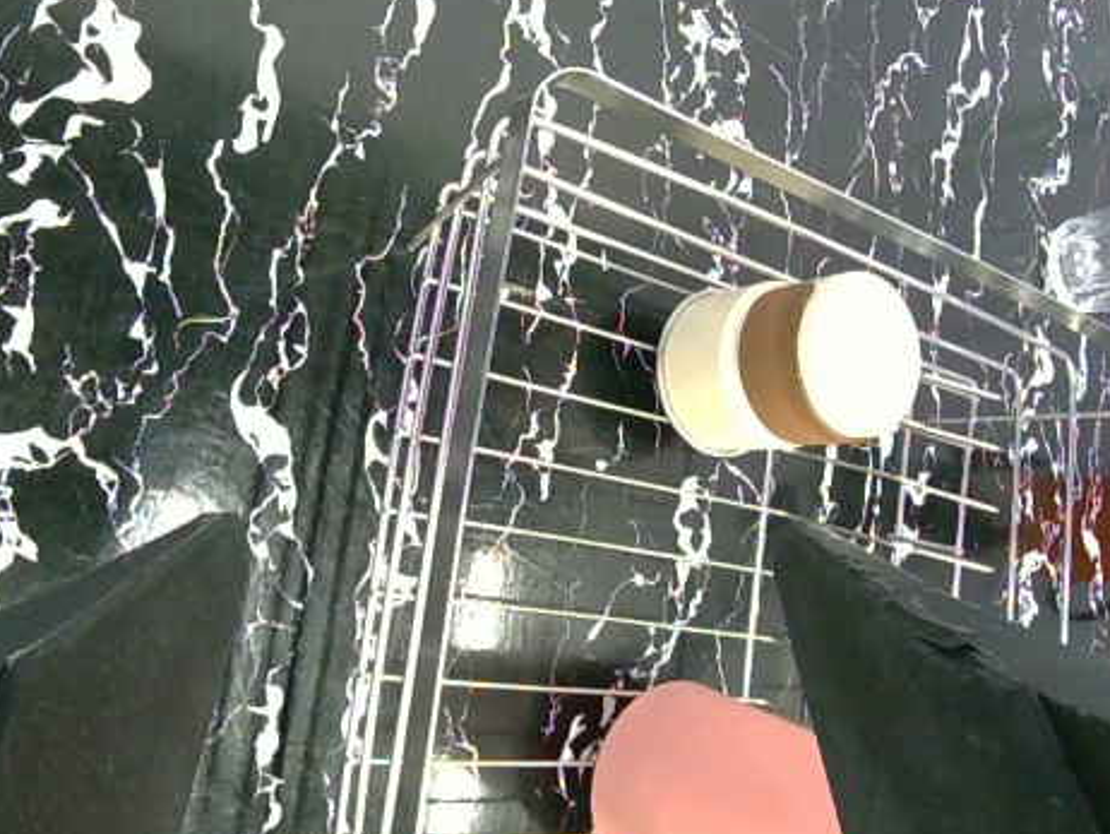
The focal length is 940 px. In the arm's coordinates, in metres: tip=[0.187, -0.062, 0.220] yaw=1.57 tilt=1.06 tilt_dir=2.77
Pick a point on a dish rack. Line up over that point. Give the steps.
Dish rack: at (570, 563)
Where the gripper would land: (183, 509)
Gap right in the image: about 0.169 m
Gap up in the image: about -0.024 m
Image right, in the arm's axes = (cos(yaw), sin(yaw)) = (cos(1.57), sin(1.57)) = (0.001, 1.000)
Image up, in the arm's axes = (-sin(yaw), cos(yaw)) = (-1.000, 0.001)
Move = gap right * image right + gap up * image up = 0.169 * (0.001, 1.000) + (-0.024) * (-1.000, 0.001) = (0.024, 0.169) m
New position = tip + move = (0.187, -0.062) + (0.024, 0.169) = (0.211, 0.107) m
Distance to move = sqrt(0.024^2 + 0.169^2) = 0.171 m
Lined up before moving (within 0.02 m)? 0.171 >= 0.02, so no
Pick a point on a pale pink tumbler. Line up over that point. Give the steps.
Pale pink tumbler: at (714, 806)
Where the gripper would land: (183, 509)
Gap right in the image: about 0.165 m
Gap up in the image: about -0.104 m
Image right, in the arm's axes = (cos(yaw), sin(yaw)) = (cos(1.57), sin(1.57)) = (0.001, 1.000)
Image up, in the arm's axes = (-sin(yaw), cos(yaw)) = (-1.000, 0.001)
Move = gap right * image right + gap up * image up = 0.165 * (0.001, 1.000) + (-0.104) * (-1.000, 0.001) = (0.104, 0.165) m
New position = tip + move = (0.187, -0.062) + (0.104, 0.165) = (0.291, 0.103) m
Distance to move = sqrt(0.104^2 + 0.165^2) = 0.195 m
Lined up before moving (within 0.02 m)? 0.195 >= 0.02, so no
